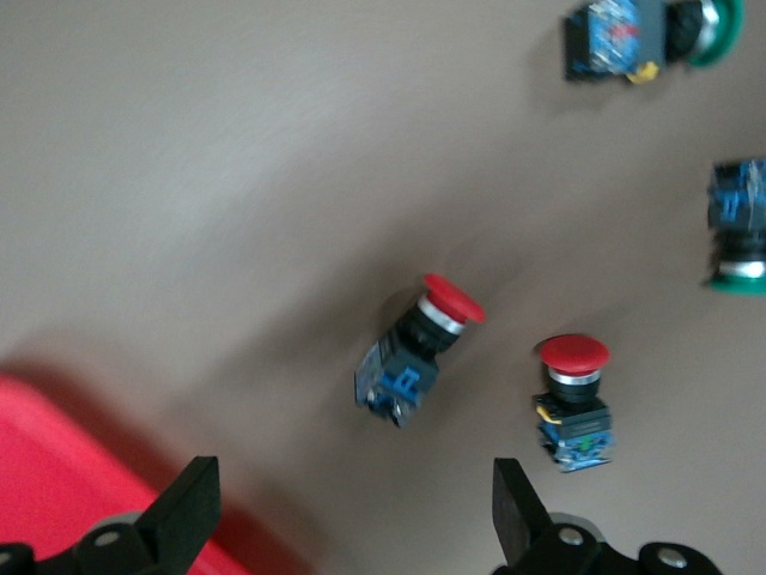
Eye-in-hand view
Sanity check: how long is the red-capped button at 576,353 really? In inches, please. It comes to about 1.6 inches.
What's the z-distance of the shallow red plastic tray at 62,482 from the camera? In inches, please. Looks like 10.1 inches.
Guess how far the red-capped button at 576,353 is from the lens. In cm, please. It's about 27.1 centimeters away.
